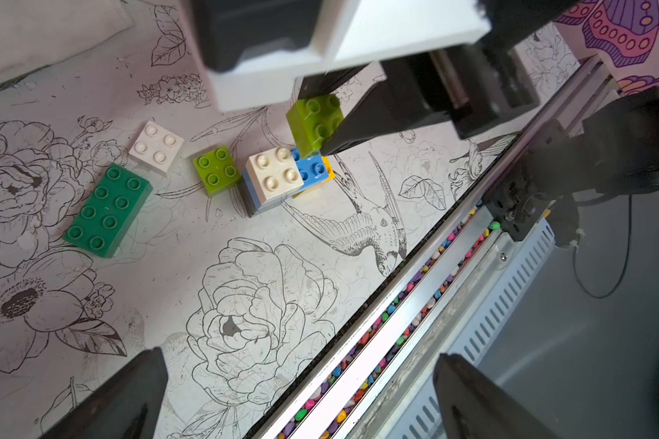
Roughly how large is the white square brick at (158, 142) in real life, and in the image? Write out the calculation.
Physical size ≈ 3.2 cm
Opposite edges: (146, 164), (166, 129)
Apparent size = √((166 - 146)² + (164 - 129)²) = 40 px
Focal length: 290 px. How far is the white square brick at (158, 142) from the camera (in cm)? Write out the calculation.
Distance = focal length · physical size / apparent size = 290 · 3.2 / 40 = 23.2 cm
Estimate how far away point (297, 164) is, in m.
0.23
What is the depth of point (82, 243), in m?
0.21
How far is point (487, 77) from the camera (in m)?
0.10
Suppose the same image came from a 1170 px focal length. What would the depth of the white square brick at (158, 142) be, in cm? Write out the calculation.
Distance = focal length · physical size / apparent size = 1170 · 3.2 / 40 = 93.6 cm
